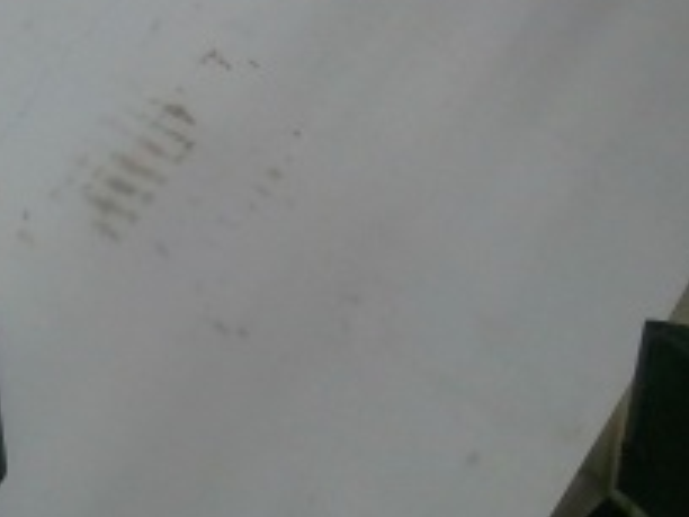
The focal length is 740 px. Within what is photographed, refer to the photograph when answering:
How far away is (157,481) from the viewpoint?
29.8cm

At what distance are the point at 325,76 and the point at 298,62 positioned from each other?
0.015m

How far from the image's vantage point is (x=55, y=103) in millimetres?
343

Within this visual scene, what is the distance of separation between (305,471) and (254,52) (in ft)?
0.670

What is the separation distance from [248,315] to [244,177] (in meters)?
0.067

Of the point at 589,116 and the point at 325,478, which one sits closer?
the point at 325,478

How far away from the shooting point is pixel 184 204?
33.8cm

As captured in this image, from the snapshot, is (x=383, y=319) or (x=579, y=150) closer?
(x=383, y=319)

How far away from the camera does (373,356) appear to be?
33.1cm

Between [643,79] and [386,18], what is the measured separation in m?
0.132

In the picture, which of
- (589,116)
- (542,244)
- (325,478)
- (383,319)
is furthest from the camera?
(589,116)

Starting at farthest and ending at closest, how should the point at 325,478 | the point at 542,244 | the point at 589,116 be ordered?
the point at 589,116
the point at 542,244
the point at 325,478

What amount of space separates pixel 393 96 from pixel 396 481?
0.605ft

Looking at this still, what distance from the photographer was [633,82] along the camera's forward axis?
39.7cm

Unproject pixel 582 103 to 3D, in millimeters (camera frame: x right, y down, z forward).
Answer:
(116, -76, 389)

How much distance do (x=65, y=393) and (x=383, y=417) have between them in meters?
0.139

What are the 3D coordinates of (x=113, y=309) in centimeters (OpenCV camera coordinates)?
(-10.4, 2.3, 31.7)

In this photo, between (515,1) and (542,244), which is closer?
(542,244)

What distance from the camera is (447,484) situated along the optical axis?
32.0cm

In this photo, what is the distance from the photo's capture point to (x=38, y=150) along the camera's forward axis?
0.334 m

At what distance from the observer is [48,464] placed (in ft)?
0.958

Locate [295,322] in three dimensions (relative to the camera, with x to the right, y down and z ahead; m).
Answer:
(-0.023, 0.029, 0.330)

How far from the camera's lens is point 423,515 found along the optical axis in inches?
12.35
